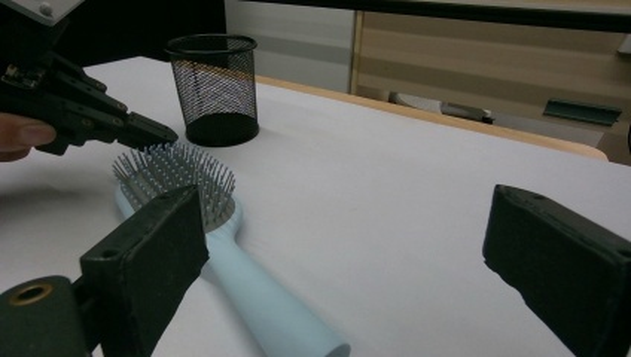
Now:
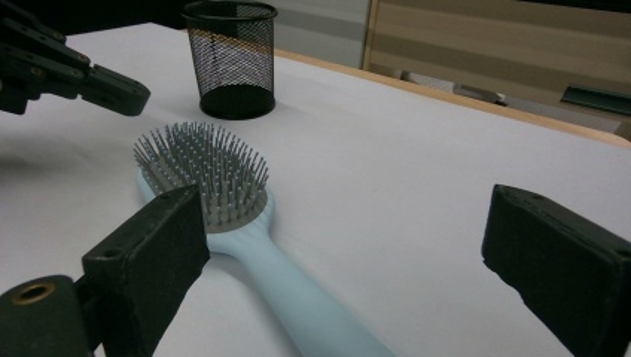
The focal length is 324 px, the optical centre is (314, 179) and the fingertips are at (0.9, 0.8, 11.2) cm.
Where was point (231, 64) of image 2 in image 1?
[214, 94]
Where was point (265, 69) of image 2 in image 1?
[247, 97]
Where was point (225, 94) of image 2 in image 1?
[209, 122]
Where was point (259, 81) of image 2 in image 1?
[242, 108]
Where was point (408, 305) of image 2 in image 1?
[392, 317]
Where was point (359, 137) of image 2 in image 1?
[341, 158]
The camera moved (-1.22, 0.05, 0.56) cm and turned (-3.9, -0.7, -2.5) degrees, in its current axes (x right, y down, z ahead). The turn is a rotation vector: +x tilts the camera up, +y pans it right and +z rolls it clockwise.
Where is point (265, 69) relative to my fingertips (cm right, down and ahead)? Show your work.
Same point in image 1: (247, 97)
Lens distortion: small
Without the rotation = (247, 97) rotated by (3.9, 0.7, 2.5) degrees = (254, 70)
Parallax in x = 254 - 265 = -11 px
Pixels from centre = 254 - 314 = -60 px
Depth = (focal length * move right - pixels from centre * move ahead) / parallax = (324 * (-1.22) - (-60) * 0.56) / (-11) = (-395.28 - (-33.6)) / (-11) = -361.68 / (-11) = 32.9 cm
Right of the camera = (x - centre x) * depth / focal length = (265 - 314) * 32.9 / 324 = -5.0 cm
Down from the camera = (y - centre y) * depth / focal length = (69 - 179) * 32.9 / 324 = -11.2 cm
Offset = (right, down, depth) - fingertips = (-5.0, -11.2, 32.9) - (0.9, 0.8, 11.2) = (-5.9, -12.0, 21.7) cm
Between the fingers? no
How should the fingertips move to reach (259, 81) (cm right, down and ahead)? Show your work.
Same point in image 1: (242, 108)
Lens distortion: small, but the shift is too small to rely on once the turn is undone
Depth by eye: about 32.6 cm
Right of the camera = (x - centre x) * depth / focal length = (259 - 314) * 32.6 / 324 = -5.5 cm
Down from the camera = (y - centre y) * depth / focal length = (81 - 179) * 32.6 / 324 = -9.9 cm
Offset = (right, down, depth) - fingertips = (-5.5, -9.9, 32.6) - (0.9, 0.8, 11.2) = (-6.4, -10.7, 21.4) cm
Between the fingers? no
